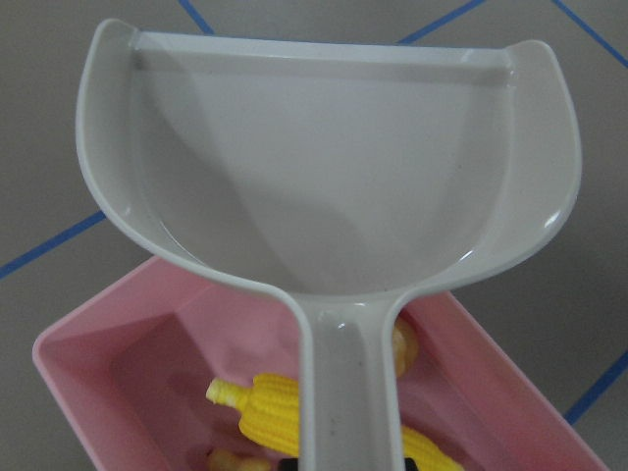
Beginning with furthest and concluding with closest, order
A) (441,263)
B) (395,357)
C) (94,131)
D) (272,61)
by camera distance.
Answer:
1. (395,357)
2. (272,61)
3. (441,263)
4. (94,131)

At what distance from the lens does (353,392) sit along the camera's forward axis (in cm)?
14.4

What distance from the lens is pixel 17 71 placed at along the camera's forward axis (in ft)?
1.575

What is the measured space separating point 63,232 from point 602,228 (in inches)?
20.84

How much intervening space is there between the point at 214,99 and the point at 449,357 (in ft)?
0.875

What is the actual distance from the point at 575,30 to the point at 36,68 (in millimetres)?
630

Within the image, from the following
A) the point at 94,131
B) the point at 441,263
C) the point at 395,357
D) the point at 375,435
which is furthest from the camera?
the point at 395,357

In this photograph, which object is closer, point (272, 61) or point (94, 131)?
point (94, 131)

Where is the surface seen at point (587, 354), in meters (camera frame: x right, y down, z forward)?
(0.250, 0.107, 0.416)

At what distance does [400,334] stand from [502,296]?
118mm

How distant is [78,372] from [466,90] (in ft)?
1.038

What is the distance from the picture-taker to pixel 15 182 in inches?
17.17

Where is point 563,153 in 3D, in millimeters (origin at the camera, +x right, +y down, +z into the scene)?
(114, -39, 209)

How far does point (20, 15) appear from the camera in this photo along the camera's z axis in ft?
1.661

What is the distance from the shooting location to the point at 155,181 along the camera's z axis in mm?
221

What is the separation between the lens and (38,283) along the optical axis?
1.325 ft

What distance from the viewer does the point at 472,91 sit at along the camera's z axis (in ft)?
0.820

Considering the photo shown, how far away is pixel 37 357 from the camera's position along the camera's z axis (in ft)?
0.940

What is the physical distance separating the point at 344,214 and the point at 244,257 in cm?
5.4

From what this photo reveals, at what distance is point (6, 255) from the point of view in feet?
1.346

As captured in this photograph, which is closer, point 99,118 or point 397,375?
point 99,118

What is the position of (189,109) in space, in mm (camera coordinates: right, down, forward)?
(-65, -67, 238)

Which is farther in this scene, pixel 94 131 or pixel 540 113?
pixel 540 113
